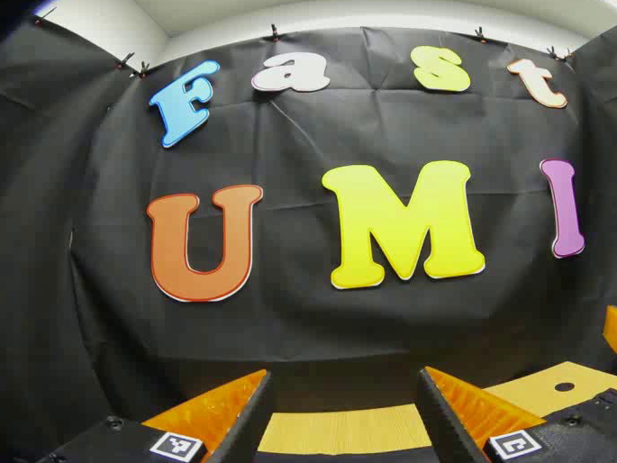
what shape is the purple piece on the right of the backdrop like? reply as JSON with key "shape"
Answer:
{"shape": "capital letter I"}
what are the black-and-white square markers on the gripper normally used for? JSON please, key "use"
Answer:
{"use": "visual tracking of position by a camera"}
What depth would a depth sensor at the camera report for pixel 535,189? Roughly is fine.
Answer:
approx. 526 mm
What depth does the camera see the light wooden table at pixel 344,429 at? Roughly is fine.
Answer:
approx. 425 mm
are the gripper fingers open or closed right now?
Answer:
open
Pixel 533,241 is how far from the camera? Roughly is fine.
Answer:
approx. 497 mm
